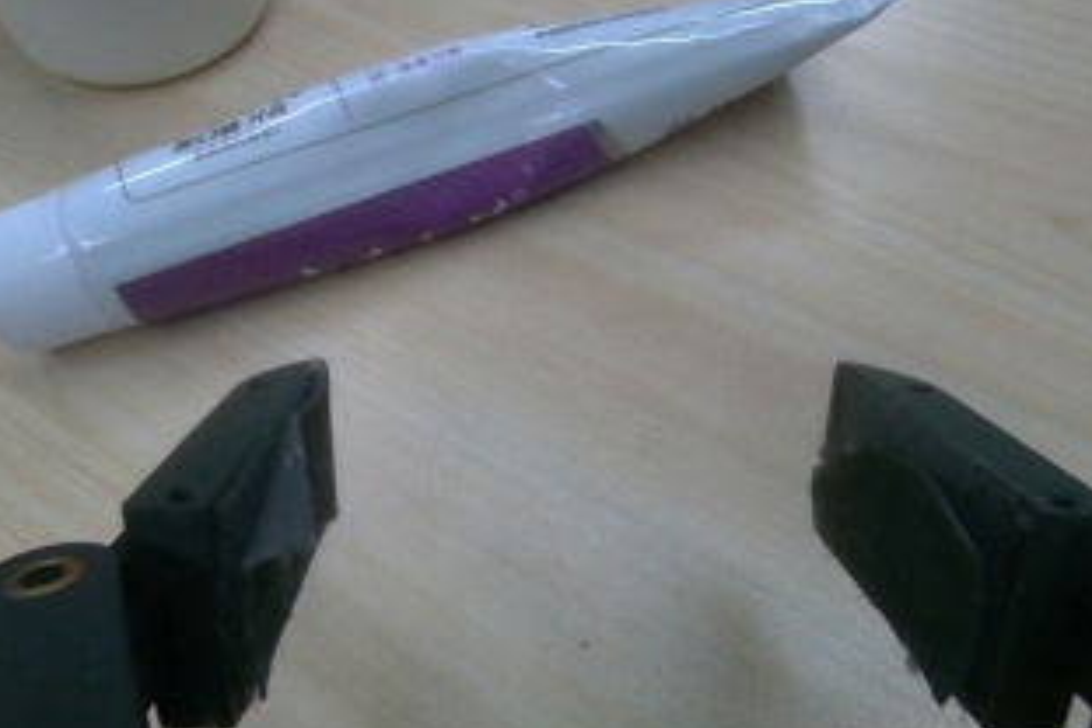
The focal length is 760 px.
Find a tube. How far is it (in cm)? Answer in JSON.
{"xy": [418, 145], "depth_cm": 15.2}
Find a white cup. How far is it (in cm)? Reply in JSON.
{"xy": [124, 8], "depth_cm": 17.8}
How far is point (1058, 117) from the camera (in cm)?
18.2
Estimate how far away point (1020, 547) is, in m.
0.064
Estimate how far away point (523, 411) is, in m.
0.146
